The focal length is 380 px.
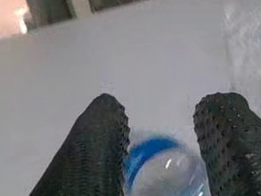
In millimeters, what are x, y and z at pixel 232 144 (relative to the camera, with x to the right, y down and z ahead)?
(20, 9, 75)

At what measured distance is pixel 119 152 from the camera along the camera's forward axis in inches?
3.21

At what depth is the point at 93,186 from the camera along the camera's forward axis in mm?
66

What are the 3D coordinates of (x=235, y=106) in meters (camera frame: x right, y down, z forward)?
(0.024, 0.002, 0.087)

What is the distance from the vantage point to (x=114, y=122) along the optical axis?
0.09 m

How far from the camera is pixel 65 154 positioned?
74 millimetres

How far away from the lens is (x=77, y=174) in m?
0.07

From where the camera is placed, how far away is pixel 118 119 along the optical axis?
0.298ft

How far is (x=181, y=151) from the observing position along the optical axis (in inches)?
9.59

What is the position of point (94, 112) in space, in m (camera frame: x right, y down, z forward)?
(-0.009, 0.003, 0.091)

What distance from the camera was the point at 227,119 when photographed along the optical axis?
0.08m

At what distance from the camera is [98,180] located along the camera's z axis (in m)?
0.07
